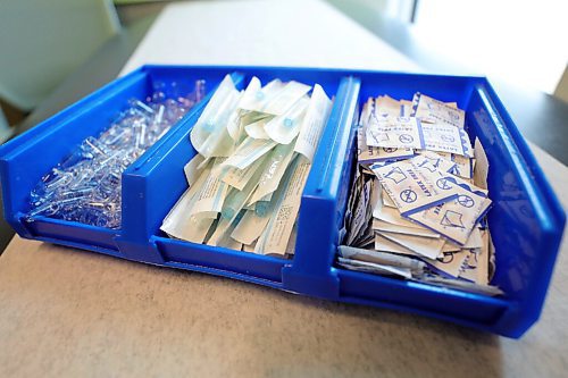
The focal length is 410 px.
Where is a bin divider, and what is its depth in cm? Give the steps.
Location: (324, 200)
Edges: (306, 293), (349, 77)
Size in pixels = sqrt((349 - 306)^2 + (293 - 77)^2) = 220 px
Real size ≈ 13.0 cm
Distance from the camera = focal length * real size / size in pixels = 410 * 13.0 / 220 = 24.2 cm
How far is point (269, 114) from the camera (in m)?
0.342
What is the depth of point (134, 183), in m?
0.269
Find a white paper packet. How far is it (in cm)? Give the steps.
Location: (454, 215)
Edges: (416, 221), (490, 203)
Size in pixels = sqrt((490 - 416)^2 + (221 - 203)^2) = 76 px
Real size ≈ 4.9 cm
Distance from the camera = focal length * real size / size in pixels = 410 * 4.9 / 76 = 26.4 cm
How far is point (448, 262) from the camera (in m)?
0.254
